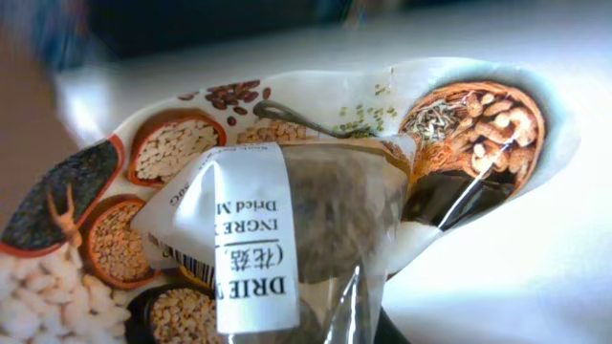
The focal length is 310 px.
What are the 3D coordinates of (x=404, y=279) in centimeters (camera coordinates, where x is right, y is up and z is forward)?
(12.8, -13.9, 40.2)

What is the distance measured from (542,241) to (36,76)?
589 mm

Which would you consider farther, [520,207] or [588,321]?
[588,321]

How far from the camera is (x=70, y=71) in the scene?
38.8cm

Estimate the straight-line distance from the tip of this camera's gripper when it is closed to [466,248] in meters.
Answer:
0.30

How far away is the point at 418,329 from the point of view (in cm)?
44.3

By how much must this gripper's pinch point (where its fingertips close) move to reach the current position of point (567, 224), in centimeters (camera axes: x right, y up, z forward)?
(23.3, -1.2, 17.8)

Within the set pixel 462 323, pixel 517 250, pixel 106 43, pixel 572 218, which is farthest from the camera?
pixel 462 323

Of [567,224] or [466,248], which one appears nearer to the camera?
[567,224]

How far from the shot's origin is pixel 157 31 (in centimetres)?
33.6

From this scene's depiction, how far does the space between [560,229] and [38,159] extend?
0.57 metres

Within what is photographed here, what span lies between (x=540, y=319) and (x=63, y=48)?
0.66m

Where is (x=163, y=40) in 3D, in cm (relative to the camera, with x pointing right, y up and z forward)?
(-15.7, 14.4, 33.6)

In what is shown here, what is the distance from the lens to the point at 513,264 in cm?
32.1

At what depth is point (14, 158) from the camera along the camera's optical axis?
0.36m

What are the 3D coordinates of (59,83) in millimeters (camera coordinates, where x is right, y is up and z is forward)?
(-315, 114, 391)

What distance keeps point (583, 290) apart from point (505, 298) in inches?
2.90

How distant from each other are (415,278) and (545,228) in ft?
0.53

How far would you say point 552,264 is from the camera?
0.996 feet

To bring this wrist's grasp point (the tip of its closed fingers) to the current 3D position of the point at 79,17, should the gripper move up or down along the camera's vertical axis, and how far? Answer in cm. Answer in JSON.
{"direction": "up", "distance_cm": 21.8}

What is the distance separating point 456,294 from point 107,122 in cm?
49.7

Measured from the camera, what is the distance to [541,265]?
30.9 cm

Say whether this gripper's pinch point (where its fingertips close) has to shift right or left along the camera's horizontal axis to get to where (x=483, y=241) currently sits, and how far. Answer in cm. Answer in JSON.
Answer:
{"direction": "right", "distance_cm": 18.3}

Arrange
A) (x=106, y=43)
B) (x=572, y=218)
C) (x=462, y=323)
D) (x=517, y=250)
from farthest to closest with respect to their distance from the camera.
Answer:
(x=462, y=323)
(x=106, y=43)
(x=517, y=250)
(x=572, y=218)

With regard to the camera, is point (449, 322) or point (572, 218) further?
point (449, 322)

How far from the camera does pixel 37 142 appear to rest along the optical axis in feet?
1.23

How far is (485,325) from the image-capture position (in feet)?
1.32
